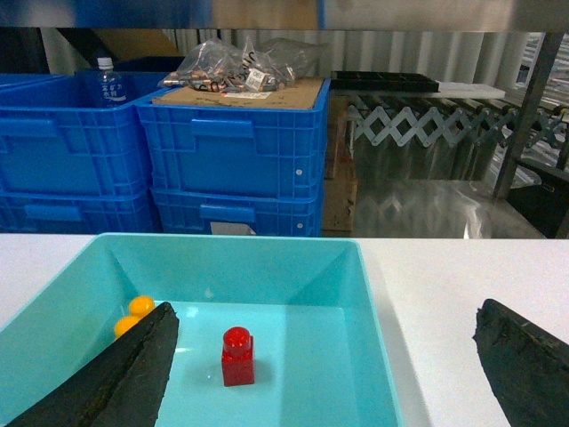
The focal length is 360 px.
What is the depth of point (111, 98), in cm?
87.7
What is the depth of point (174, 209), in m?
0.69
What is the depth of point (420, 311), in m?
0.46
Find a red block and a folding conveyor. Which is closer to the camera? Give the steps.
Red block: pixel (237, 358), depth: about 34.6 cm
Folding conveyor: pixel (418, 124), depth: about 147.3 cm
Comparison: 34.6 < 147.3
Closer to the camera: red block
